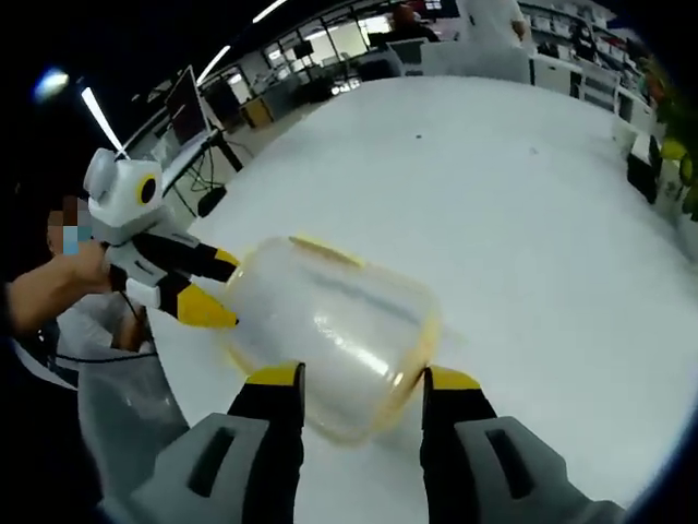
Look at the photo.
Question: distance from the surface at [219, 118] to the surface at [384, 92] in inches? Just the number.
Answer: 197.3

Question: distance from the surface at [419, 219] to the surface at [494, 206] in inches? Just the number.
Answer: 3.7

Question: distance from the surface at [509, 274] to the surface at [479, 178] in inches? Just the number.
Answer: 5.8

